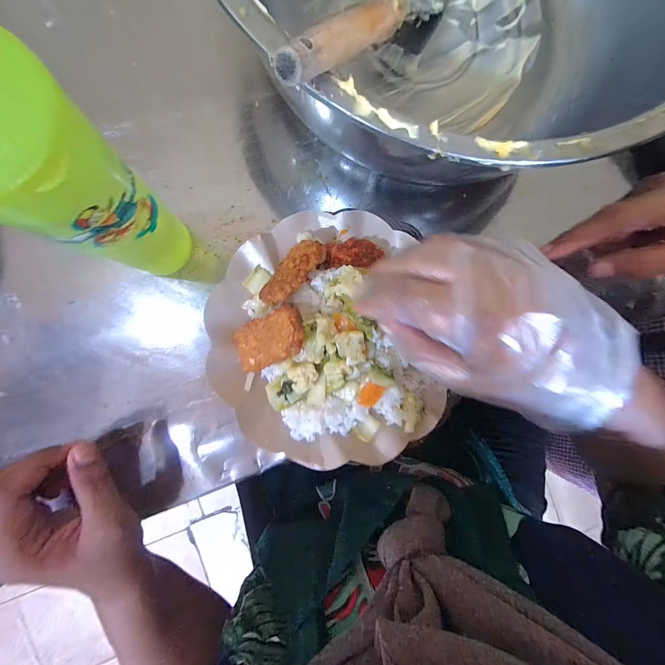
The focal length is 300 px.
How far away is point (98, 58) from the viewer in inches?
14.79

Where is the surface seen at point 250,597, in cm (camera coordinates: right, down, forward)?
(-7.2, 23.4, 26.2)

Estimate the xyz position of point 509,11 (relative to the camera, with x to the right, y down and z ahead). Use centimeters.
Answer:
(17.6, -31.9, 29.6)

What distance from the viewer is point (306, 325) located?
0.754 feet

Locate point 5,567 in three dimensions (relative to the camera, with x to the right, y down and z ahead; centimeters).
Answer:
(-19.0, 13.6, 17.3)

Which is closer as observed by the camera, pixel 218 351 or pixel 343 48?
pixel 343 48

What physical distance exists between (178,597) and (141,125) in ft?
1.91

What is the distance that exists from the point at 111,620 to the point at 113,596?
0.02 m

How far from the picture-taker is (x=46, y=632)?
99.0 cm

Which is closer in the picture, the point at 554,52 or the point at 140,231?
the point at 140,231

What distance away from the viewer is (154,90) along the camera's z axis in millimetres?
420

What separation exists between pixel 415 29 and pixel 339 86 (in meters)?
0.23

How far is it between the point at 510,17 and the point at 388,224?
25.2 cm

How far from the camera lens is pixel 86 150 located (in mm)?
126

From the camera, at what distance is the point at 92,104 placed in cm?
38.8

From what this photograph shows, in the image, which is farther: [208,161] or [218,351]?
[208,161]

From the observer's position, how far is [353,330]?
0.779ft

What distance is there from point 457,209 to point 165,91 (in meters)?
0.45

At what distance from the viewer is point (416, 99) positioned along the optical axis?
288mm

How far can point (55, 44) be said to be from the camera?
1.147 feet

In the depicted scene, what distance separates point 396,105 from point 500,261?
23.8 centimetres

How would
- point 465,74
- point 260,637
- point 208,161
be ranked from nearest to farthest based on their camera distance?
1. point 260,637
2. point 465,74
3. point 208,161

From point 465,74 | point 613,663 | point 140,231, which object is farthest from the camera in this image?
point 465,74
